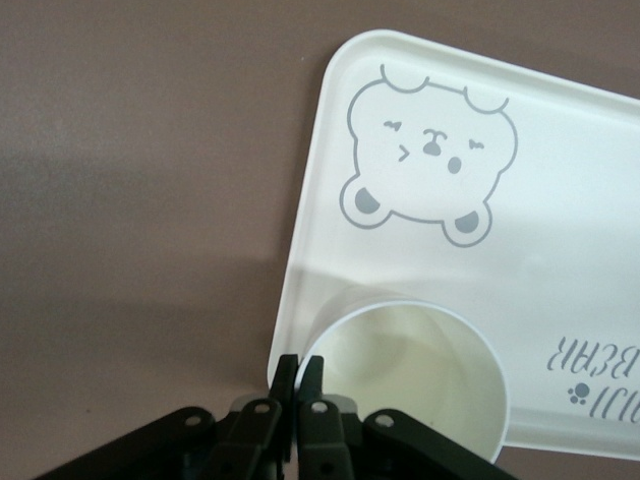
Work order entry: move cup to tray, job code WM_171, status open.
**How far off is the spot at pixel (629, 47) from whoever took this picture?**
234 millimetres

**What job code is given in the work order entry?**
WM_171

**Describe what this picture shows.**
A black gripper is at the rim of a white cup on a white tray with a cartoon bear and lettering, which rests on a plain brownish surface.

**Quick one: the spot at pixel (379, 86) nearer the lens than the spot at pixel (596, 437)? Write 1 for yes and 0 for no.**
1

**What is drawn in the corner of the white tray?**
A grey outline of a cartoon bear's head is printed there, appearing upside down.

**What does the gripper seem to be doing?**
It seems to be gripping the white cup by its rim, either to pick it up from the tray or to set it down there.

**Work out how far the cup @ (407, 377) is from the camera's viewpoint.**
205 millimetres

**The spot at pixel (329, 451) vs the spot at pixel (236, 271): is the first one nearer the camera? Write 1 for yes and 0 for no.**
1

